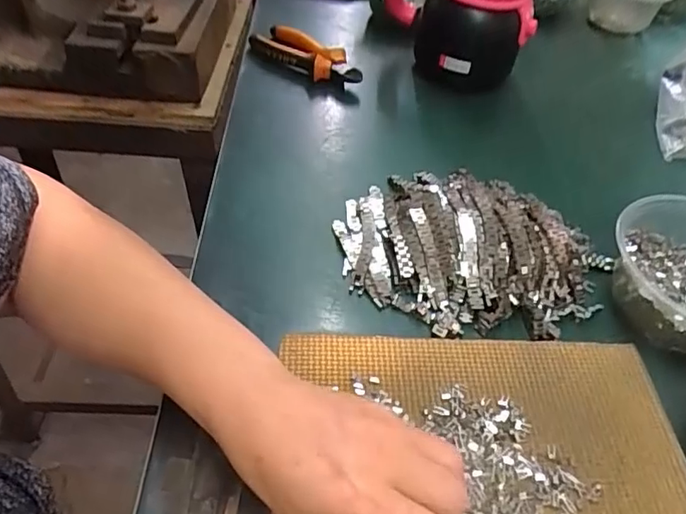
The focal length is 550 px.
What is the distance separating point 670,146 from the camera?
0.585 meters

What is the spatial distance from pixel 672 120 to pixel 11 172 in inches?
24.50

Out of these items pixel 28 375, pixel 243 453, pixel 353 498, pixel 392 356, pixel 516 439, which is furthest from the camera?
pixel 28 375

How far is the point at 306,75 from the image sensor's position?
62.7cm

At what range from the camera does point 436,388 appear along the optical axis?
375mm

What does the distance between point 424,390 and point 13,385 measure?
0.858 meters

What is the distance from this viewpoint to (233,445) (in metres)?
0.289

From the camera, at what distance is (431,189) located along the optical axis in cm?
48.6

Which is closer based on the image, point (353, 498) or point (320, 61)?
point (353, 498)

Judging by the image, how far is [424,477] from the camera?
269 millimetres

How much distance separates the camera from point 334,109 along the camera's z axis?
605mm

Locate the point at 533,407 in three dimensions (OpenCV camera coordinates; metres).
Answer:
(0.129, 0.101, 0.373)

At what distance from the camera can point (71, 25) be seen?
1.835 feet

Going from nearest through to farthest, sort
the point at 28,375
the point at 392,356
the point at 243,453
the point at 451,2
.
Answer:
the point at 243,453
the point at 392,356
the point at 451,2
the point at 28,375

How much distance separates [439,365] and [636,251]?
0.200 m

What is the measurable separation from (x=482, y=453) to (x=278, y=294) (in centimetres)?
18.7

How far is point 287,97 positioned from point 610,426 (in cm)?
46.0

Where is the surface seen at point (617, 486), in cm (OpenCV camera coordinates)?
(17.1, 14.3, 34.4)

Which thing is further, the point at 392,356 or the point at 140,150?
the point at 140,150

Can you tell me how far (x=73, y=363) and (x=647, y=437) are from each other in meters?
1.029

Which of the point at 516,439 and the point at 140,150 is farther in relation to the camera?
the point at 140,150

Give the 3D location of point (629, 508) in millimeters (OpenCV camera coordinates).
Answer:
(174, 153, 336)

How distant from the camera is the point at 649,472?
0.353 m
